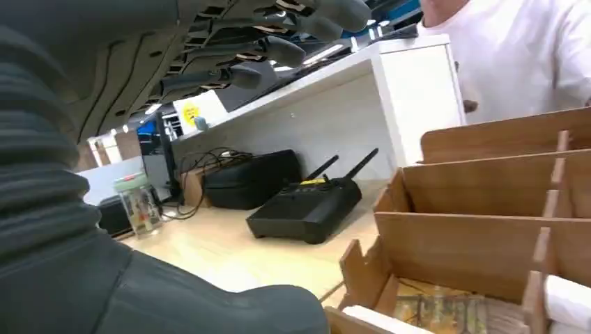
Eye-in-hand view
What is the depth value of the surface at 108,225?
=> 90.9 centimetres
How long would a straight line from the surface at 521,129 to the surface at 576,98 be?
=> 55.5 centimetres
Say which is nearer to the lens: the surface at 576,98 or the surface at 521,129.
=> the surface at 521,129
